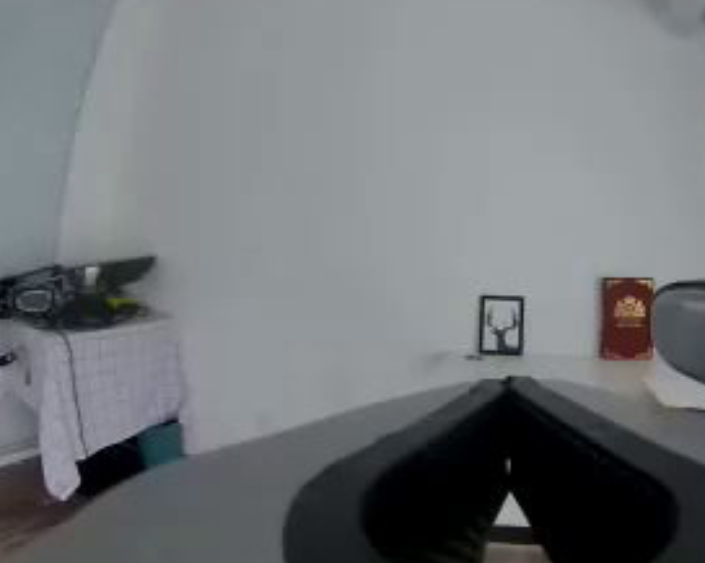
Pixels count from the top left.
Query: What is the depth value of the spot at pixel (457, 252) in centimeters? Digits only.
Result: 132
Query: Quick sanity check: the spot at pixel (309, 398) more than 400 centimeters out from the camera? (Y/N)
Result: N
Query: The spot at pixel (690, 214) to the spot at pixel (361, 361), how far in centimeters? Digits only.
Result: 129
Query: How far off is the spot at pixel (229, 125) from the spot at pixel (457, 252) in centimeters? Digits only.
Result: 111
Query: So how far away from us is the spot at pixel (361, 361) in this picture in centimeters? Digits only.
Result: 149
